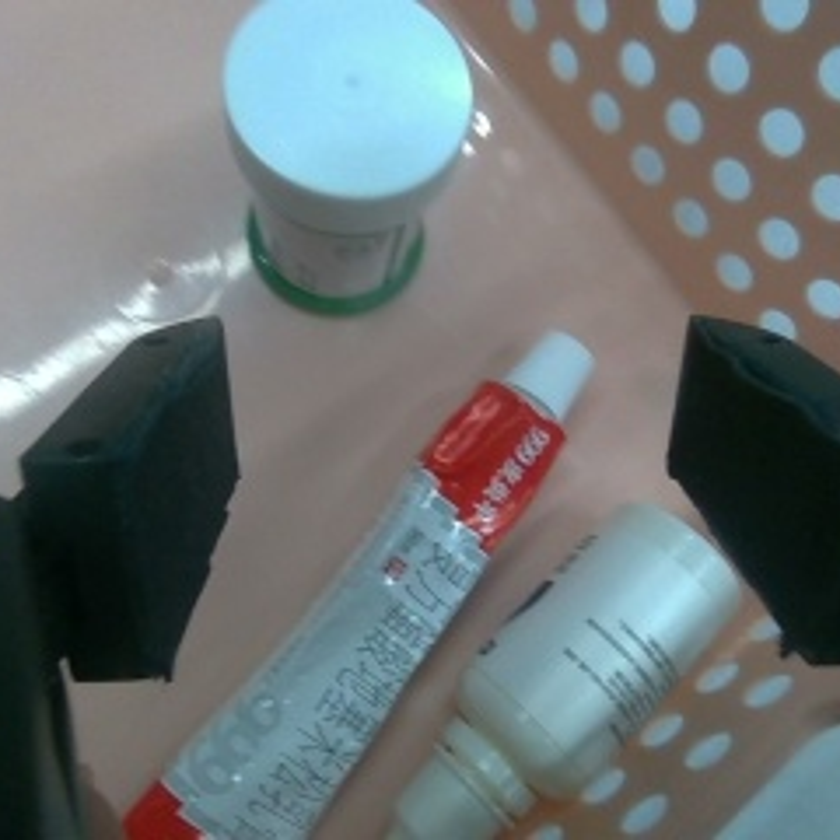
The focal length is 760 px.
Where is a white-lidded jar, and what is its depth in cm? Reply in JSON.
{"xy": [351, 120], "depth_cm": 12.0}
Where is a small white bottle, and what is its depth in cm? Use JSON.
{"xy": [603, 645], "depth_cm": 13.2}
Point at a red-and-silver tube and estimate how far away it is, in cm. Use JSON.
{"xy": [411, 579], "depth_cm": 14.3}
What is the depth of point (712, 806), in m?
0.115
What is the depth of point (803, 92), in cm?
12.7
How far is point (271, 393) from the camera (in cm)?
16.3
